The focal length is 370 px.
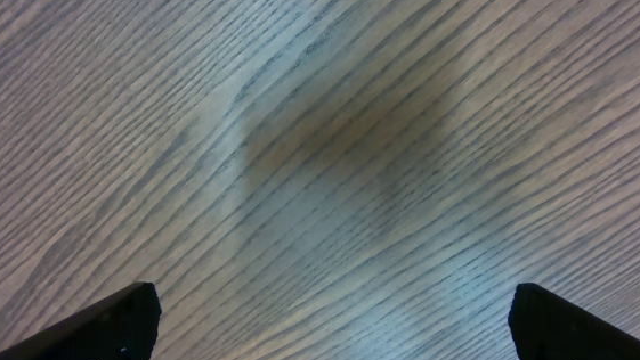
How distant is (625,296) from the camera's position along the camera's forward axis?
0.725 feet

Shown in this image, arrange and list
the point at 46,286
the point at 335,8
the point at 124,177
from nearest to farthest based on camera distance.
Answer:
the point at 335,8 < the point at 124,177 < the point at 46,286

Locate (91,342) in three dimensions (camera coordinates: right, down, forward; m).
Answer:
(-0.044, 0.032, 0.073)

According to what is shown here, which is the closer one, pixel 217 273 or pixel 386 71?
pixel 386 71

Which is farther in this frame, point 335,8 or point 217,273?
point 217,273

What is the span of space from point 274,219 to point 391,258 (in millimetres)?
72

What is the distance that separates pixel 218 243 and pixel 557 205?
0.20 m

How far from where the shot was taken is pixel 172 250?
0.22 m

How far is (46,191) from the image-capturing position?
0.21 meters

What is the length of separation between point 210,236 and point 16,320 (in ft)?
0.46

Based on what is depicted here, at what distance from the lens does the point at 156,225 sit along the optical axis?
0.22 m

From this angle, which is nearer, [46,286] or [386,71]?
[386,71]

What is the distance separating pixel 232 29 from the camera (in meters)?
0.19

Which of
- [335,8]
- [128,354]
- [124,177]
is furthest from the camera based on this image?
[124,177]

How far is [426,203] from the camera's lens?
0.21 metres

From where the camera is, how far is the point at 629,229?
209mm

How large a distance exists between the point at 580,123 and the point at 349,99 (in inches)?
4.92

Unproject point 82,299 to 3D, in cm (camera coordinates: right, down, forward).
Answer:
(-14.6, 7.3, 23.2)

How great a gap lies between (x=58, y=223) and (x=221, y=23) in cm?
15.1

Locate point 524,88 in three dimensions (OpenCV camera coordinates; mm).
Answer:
(107, -48, 190)

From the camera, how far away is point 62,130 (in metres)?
0.20

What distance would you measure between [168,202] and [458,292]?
0.18 m

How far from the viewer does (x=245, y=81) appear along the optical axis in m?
0.19
